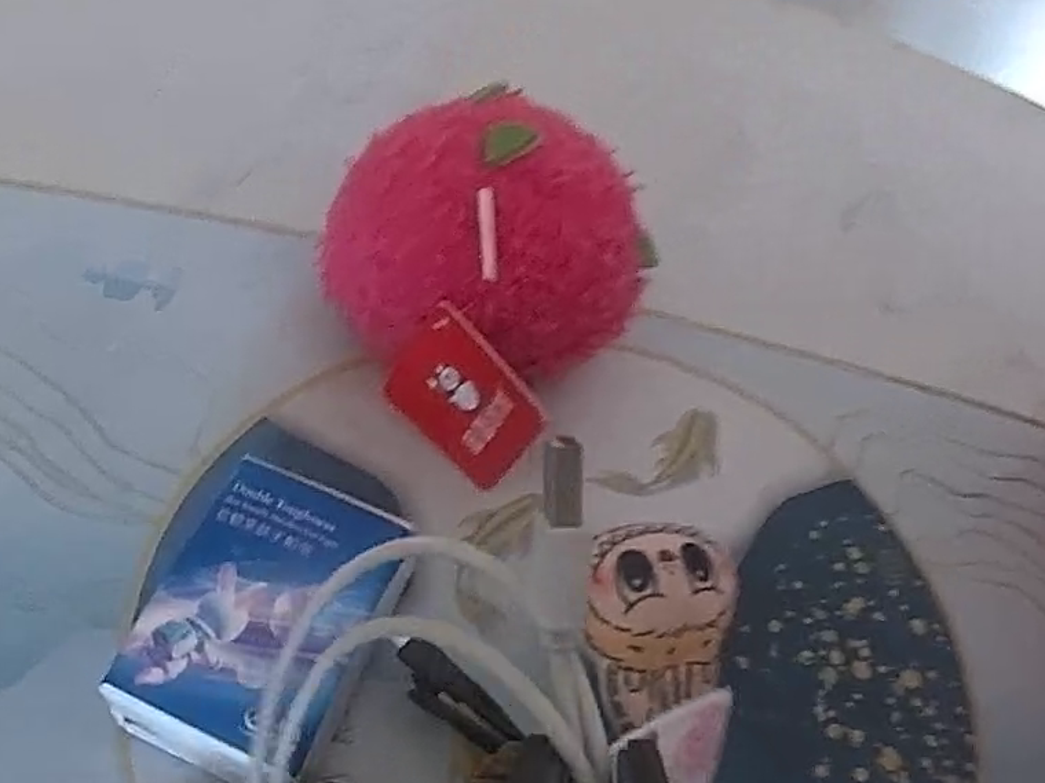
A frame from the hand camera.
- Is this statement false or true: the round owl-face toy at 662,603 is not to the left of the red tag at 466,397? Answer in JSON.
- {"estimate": "true"}
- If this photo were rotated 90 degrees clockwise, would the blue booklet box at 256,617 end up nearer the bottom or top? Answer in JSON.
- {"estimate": "top"}
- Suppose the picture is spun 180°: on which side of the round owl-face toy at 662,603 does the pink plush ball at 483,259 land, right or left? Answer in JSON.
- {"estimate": "right"}
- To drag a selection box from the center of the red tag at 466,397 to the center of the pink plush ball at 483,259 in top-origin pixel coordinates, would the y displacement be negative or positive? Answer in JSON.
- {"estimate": "negative"}
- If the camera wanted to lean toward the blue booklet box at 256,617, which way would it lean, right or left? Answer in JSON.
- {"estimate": "left"}
